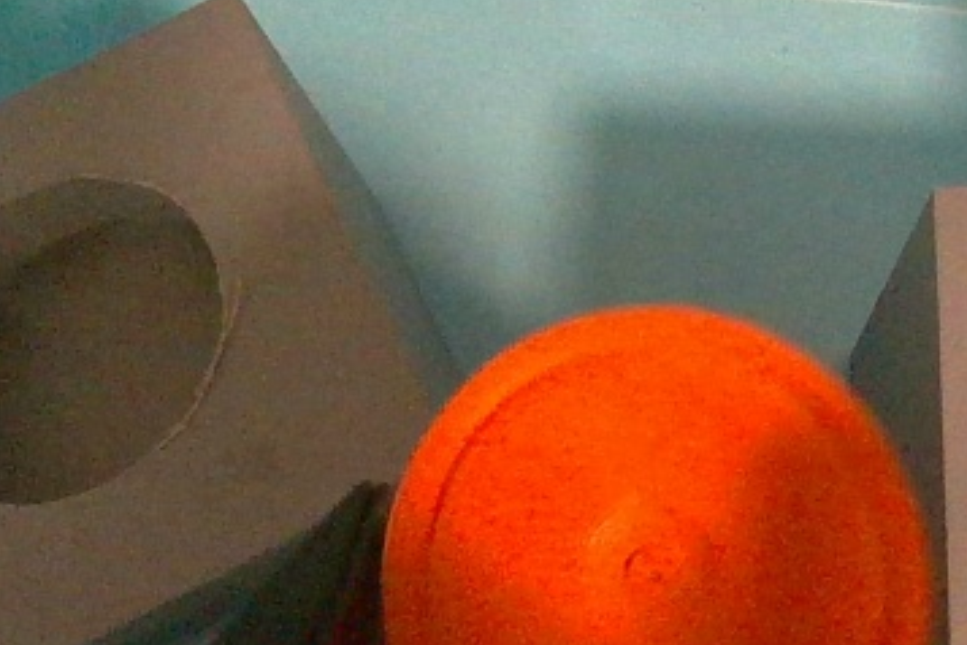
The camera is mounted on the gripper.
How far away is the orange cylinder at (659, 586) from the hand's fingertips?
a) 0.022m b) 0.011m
b)
